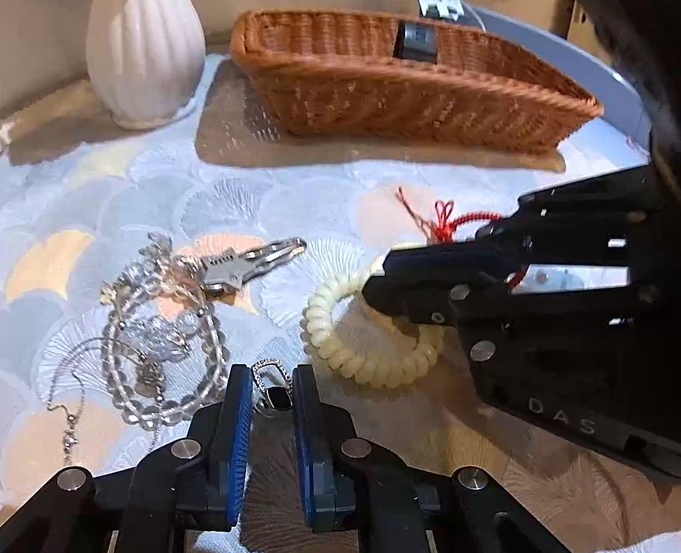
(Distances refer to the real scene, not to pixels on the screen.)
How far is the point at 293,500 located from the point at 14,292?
0.169m

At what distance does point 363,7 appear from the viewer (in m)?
0.483

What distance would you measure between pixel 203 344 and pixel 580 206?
0.159m

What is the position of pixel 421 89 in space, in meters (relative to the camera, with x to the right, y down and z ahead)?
(0.052, -0.110, 0.201)

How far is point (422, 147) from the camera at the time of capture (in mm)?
251

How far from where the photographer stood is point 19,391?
10.9cm

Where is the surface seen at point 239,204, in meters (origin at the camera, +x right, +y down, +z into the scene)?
(-0.054, -0.039, 0.195)

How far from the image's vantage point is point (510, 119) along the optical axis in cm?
23.6

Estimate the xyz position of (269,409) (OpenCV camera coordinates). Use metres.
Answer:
(-0.024, 0.048, 0.127)

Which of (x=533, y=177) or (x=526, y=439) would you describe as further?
(x=533, y=177)

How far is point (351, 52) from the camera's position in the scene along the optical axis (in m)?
0.325

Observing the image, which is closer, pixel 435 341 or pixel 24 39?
pixel 435 341

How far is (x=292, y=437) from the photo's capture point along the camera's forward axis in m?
0.121

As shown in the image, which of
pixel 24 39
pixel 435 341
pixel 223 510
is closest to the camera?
pixel 223 510

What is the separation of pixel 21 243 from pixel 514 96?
1.053 ft

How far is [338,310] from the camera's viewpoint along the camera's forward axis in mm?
158

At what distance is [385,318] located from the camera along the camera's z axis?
0.518 ft

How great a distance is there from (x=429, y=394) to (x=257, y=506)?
75mm

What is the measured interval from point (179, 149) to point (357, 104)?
121mm

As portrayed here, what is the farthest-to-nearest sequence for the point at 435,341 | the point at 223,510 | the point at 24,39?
1. the point at 24,39
2. the point at 435,341
3. the point at 223,510

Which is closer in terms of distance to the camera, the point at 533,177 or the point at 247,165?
the point at 247,165

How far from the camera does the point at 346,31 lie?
315 mm

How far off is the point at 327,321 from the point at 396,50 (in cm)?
19.4
